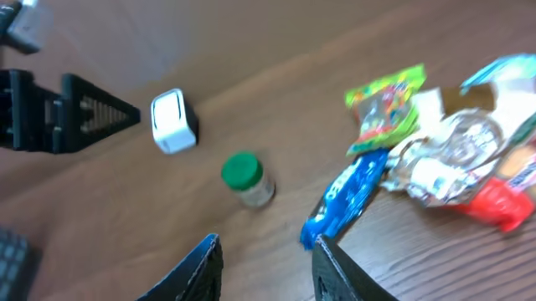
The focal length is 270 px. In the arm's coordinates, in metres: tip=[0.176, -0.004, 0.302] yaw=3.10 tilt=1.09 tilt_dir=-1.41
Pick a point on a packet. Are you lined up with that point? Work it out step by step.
Packet: pixel (343, 203)
Spot straight below the gripper: below the picture
Error right in the picture ≈ 0.008 m
Error up in the picture ≈ 0.141 m
Picture right, in the arm's axes = (cos(yaw), sin(yaw)) = (cos(3.10), sin(3.10)) = (-0.999, 0.042)
Picture up, in the arm's axes = (-sin(yaw), cos(yaw)) = (-0.042, -0.999)
Move = error right * picture right + error up * picture up = 0.008 * (-0.999, 0.042) + 0.141 * (-0.042, -0.999) = (-0.014, -0.141) m
Target = tip + move = (0.176, -0.004) + (-0.014, -0.141) = (0.162, -0.145) m
Length of the move = sqrt((-0.014)^2 + (-0.141)^2) = 0.142 m
Lined up (within 0.02 m)? 0.142 >= 0.02, so no
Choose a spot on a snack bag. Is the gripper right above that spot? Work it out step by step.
Snack bag: pixel (386, 115)
Spot straight below the gripper: below the picture
Error right in the picture ≈ 0.096 m
Error up in the picture ≈ 0.263 m
Picture right, in the arm's axes = (cos(yaw), sin(yaw)) = (cos(3.10), sin(3.10)) = (-0.999, 0.042)
Picture up, in the arm's axes = (-sin(yaw), cos(yaw)) = (-0.042, -0.999)
Move = error right * picture right + error up * picture up = 0.096 * (-0.999, 0.042) + 0.263 * (-0.042, -0.999) = (-0.107, -0.259) m
Target = tip + move = (0.176, -0.004) + (-0.107, -0.259) = (0.069, -0.263) m
Length of the move = sqrt((-0.107)^2 + (-0.259)^2) = 0.280 m
Lined up (within 0.02 m)? 0.280 >= 0.02, so no
